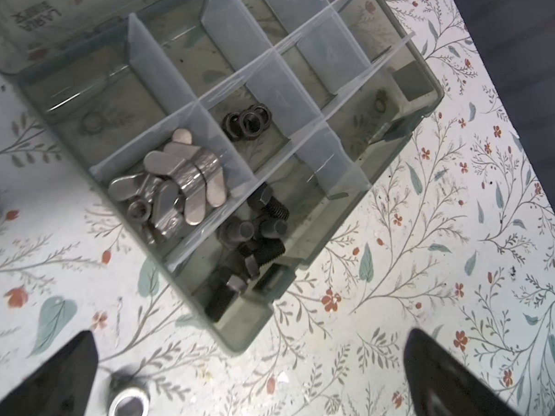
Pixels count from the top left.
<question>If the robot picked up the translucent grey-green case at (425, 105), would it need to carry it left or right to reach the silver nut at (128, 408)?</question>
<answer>left</answer>
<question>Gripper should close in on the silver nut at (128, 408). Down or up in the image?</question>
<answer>down</answer>
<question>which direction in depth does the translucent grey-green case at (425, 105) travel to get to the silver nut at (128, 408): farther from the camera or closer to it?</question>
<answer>closer</answer>
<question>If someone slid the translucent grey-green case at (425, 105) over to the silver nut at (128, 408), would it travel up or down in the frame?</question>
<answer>down</answer>
